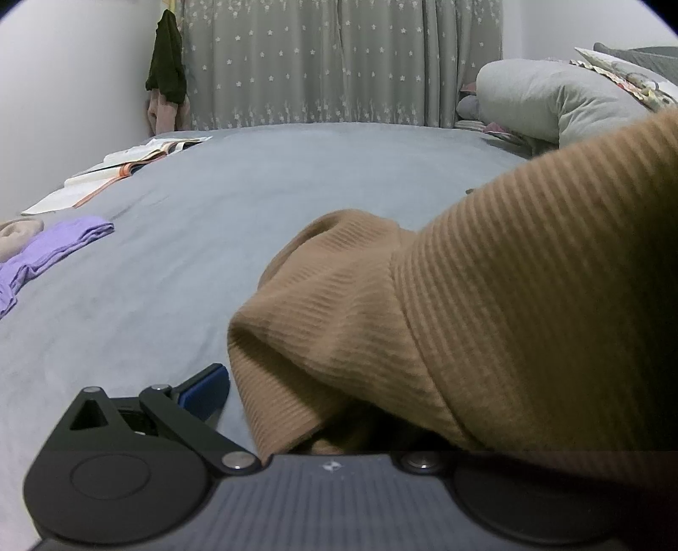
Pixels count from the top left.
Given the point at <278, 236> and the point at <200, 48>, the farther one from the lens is the point at <200, 48>.
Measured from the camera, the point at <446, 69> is 168 centimetres away.
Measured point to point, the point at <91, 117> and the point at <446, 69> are 232 centimetres apart.
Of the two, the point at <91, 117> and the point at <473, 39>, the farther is the point at <473, 39>.
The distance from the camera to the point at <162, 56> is 146 centimetres.
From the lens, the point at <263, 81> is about 182 centimetres away.
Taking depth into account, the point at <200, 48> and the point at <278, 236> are 236 centimetres apart.
